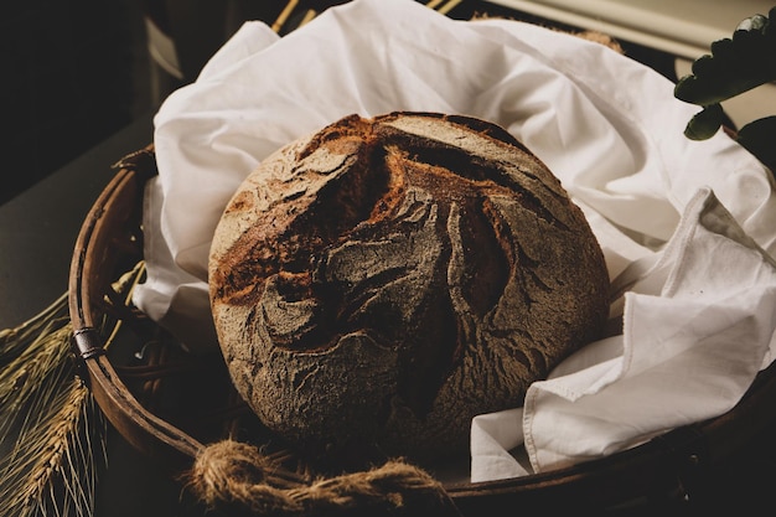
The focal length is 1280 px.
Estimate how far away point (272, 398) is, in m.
0.74
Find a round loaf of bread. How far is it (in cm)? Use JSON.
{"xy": [399, 283], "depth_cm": 72.6}
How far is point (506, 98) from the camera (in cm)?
93.6
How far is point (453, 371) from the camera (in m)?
0.73
